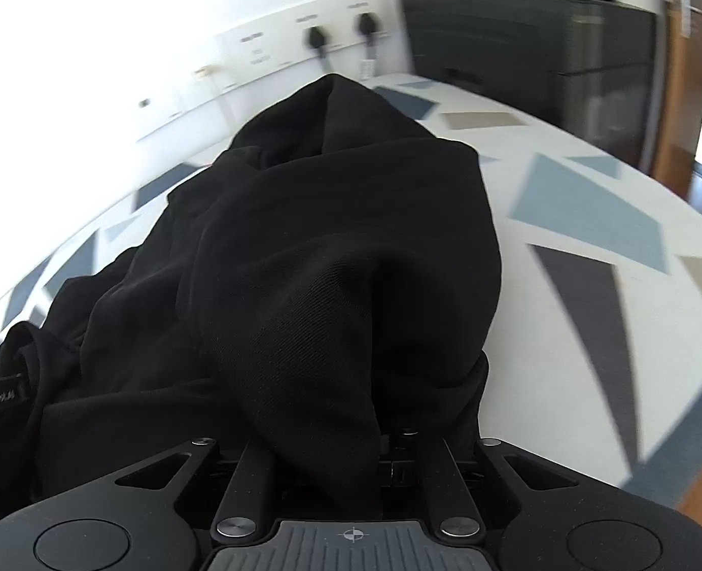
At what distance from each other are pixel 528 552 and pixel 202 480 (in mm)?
66

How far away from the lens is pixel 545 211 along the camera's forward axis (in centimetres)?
27.2

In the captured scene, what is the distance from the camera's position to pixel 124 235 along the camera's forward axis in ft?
1.31

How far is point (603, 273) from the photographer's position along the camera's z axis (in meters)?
0.22

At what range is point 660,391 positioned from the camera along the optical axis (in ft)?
0.51

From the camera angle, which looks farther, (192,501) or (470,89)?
(470,89)

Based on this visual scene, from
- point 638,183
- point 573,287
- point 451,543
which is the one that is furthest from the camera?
point 638,183

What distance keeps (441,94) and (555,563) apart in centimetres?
52.5

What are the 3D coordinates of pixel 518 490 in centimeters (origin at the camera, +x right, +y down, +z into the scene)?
(3.3, 3.9, 6.0)

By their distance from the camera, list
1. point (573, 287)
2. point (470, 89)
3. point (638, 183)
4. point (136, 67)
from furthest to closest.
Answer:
point (470, 89) > point (136, 67) > point (638, 183) > point (573, 287)

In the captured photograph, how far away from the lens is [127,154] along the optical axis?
0.43 metres

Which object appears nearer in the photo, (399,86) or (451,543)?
(451,543)

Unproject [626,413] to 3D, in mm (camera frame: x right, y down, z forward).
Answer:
(148, 64, 154)

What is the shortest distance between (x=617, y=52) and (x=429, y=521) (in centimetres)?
56.1

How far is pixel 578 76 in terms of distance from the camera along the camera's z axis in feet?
1.08

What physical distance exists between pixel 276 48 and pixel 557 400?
0.52 metres

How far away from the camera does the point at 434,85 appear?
0.48 metres

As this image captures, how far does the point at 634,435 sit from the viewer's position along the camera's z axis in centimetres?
14.5

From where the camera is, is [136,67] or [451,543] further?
[136,67]

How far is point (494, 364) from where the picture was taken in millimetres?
196

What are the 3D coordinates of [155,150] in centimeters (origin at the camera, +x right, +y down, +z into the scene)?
(-26.7, -19.3, 45.4)

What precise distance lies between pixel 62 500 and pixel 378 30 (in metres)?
0.62

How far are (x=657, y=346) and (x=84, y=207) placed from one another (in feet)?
2.11
